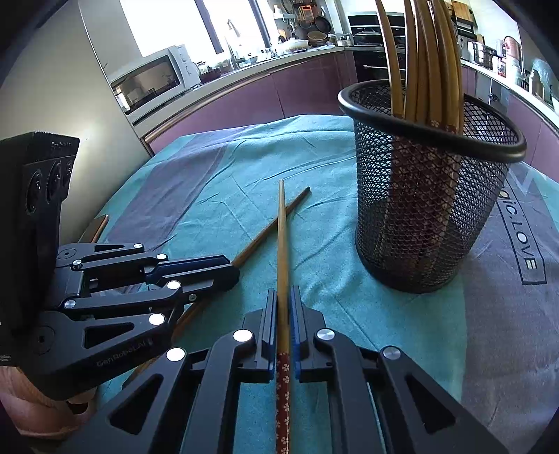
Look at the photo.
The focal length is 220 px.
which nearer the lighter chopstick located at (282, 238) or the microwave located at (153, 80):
the lighter chopstick
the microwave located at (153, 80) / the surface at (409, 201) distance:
0.975m
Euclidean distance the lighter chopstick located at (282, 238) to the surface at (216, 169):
0.163m
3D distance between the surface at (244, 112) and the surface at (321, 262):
0.889m
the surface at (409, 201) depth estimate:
0.077m
